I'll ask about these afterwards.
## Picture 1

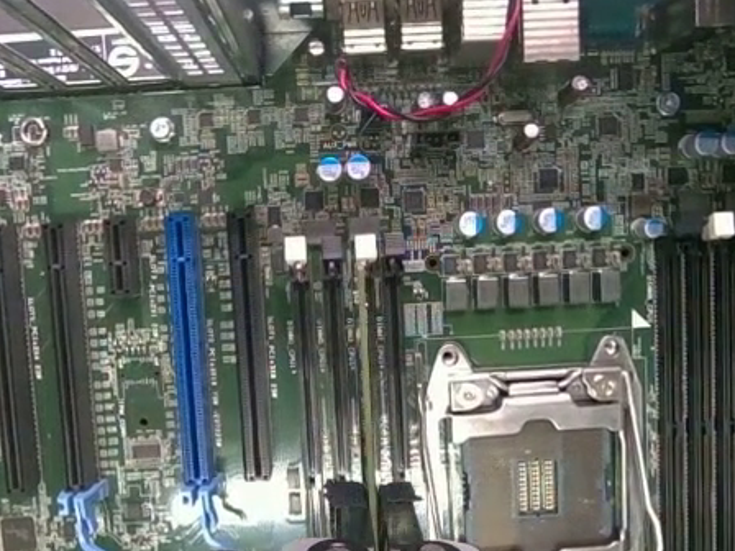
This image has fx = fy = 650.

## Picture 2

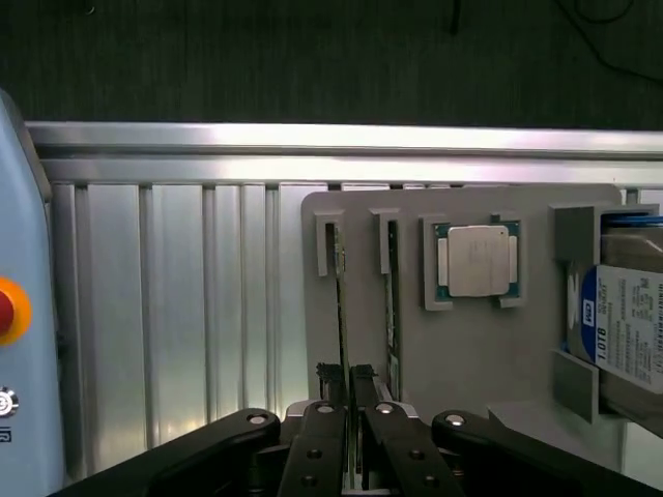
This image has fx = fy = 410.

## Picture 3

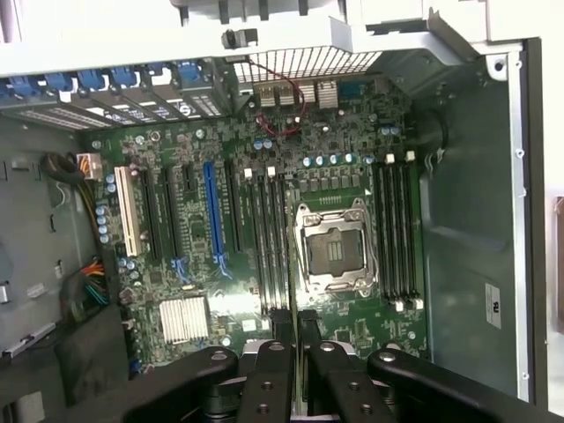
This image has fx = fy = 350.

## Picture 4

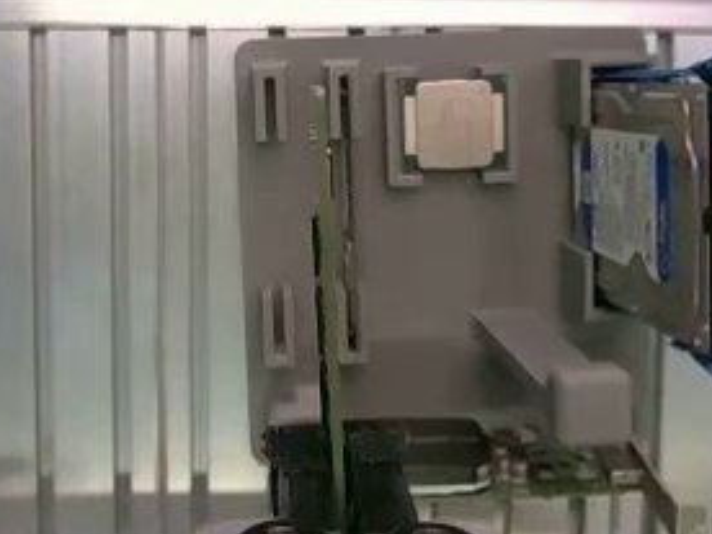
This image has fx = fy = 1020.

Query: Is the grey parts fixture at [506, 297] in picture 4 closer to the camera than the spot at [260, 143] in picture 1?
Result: nope
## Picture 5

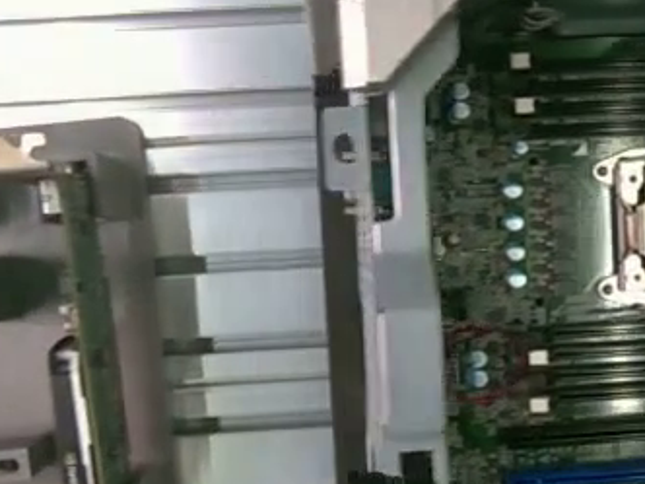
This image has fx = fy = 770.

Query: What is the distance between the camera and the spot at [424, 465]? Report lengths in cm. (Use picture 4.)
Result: about 46.1 cm
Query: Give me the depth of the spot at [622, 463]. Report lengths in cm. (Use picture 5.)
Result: about 35.5 cm
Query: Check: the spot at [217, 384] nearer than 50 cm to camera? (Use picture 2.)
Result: yep
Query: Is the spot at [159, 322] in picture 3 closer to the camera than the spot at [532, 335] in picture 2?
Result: nope
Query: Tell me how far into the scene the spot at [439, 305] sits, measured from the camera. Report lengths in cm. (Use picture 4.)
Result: about 52.0 cm
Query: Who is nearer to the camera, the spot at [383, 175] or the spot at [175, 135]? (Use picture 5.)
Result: the spot at [383, 175]
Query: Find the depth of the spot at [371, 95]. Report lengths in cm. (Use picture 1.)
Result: about 21.7 cm
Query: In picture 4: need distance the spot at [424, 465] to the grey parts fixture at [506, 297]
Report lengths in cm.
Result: about 10.6 cm
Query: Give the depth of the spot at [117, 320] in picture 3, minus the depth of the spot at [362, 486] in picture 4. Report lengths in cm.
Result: 18.4 cm
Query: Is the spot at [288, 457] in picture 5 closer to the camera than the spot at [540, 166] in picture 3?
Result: nope
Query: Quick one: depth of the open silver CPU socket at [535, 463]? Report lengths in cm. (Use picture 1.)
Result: about 22.1 cm
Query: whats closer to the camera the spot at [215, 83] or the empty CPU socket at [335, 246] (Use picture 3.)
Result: the spot at [215, 83]
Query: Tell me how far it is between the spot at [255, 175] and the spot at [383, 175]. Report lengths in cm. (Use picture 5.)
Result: about 16.2 cm
